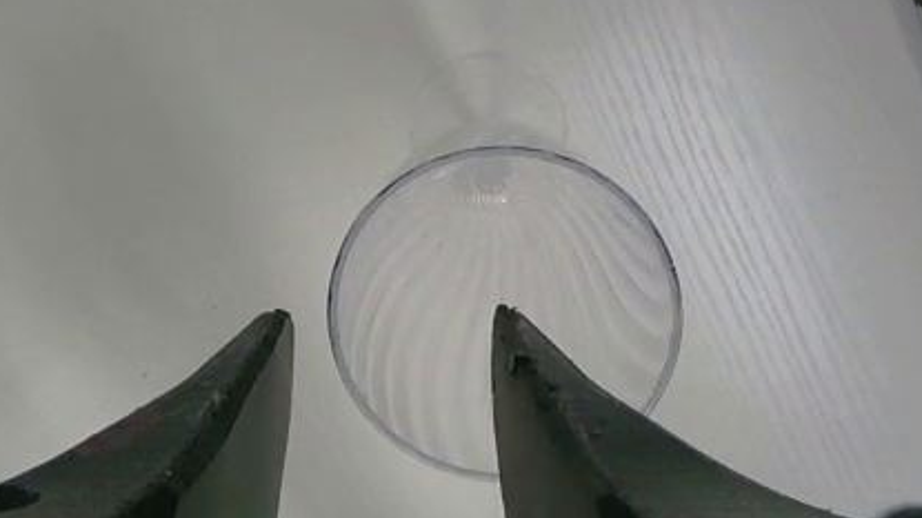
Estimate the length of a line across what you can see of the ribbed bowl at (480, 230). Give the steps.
Real size ≈ 13.8 cm
Opposite edges: (341, 369), (658, 236)
Apparent size = √((658 - 341)² + (369 - 236)²) = 344 px
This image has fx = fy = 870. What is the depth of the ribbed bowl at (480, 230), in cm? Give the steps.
Distance = focal length × real size / apparent size = 870 × 13.8 / 344 = 34.9 cm
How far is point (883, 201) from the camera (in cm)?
32.8
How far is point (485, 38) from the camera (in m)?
0.32
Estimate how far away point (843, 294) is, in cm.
33.8
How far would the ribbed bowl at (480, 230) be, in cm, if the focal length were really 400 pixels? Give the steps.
Distance = focal length × real size / apparent size = 400 × 13.8 / 344 = 16.0 cm
